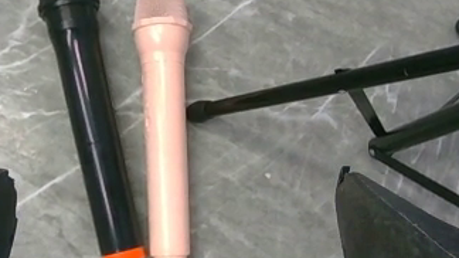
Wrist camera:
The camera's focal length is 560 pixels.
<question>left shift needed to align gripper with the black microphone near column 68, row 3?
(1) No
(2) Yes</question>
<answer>(2) Yes</answer>
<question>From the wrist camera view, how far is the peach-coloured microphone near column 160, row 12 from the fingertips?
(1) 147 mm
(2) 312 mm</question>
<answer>(2) 312 mm</answer>
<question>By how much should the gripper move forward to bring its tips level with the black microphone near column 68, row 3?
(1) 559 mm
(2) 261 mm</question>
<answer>(2) 261 mm</answer>
